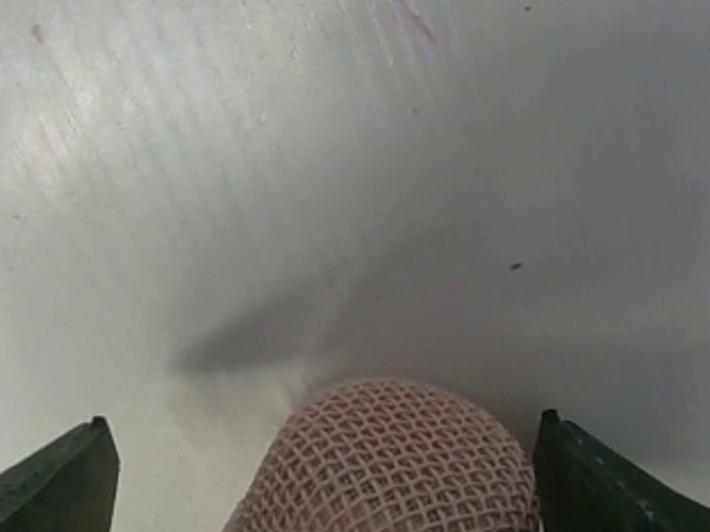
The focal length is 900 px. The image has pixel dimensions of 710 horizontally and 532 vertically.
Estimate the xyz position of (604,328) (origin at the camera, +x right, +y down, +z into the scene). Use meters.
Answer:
(0.039, 0.010, 0.140)

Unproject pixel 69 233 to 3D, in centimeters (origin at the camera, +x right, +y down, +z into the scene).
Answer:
(-5.0, -0.6, 15.6)

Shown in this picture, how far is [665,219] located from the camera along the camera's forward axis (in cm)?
13.2

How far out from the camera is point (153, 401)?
0.17 m

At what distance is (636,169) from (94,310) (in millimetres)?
95

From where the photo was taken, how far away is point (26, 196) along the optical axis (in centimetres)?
15.6

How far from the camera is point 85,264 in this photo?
0.518ft

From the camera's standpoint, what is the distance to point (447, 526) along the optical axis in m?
0.11

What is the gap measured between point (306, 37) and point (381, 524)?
2.80 inches

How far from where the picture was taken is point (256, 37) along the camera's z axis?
137 mm

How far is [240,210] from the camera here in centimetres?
14.7

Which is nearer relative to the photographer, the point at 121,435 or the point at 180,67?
the point at 180,67

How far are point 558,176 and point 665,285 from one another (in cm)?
2.4

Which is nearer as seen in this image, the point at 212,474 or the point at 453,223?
the point at 453,223

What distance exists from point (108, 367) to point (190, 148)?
46 mm

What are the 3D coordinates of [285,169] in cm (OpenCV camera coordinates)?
(-1.1, -1.5, 14.3)

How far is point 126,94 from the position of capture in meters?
0.14

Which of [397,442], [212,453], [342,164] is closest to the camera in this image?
[397,442]

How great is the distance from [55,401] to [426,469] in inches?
3.38

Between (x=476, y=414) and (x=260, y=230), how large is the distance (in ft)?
0.15

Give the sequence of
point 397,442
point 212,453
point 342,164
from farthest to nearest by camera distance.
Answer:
1. point 212,453
2. point 342,164
3. point 397,442

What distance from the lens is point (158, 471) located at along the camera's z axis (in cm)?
17.1

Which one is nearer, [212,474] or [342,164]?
[342,164]
